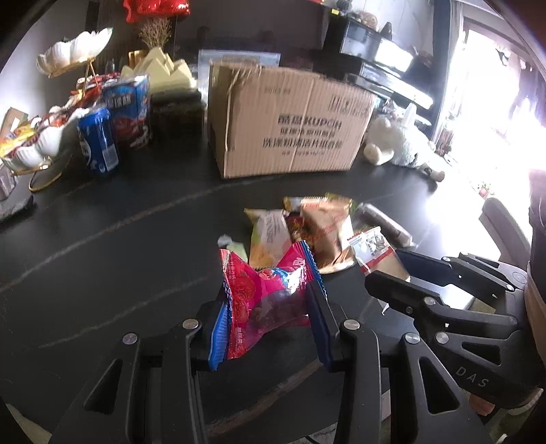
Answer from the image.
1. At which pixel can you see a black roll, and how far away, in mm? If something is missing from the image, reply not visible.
not visible
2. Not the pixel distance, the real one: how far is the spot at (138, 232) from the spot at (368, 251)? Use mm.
Roughly 233 mm.
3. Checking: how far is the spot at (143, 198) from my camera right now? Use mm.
Roughly 241 mm.
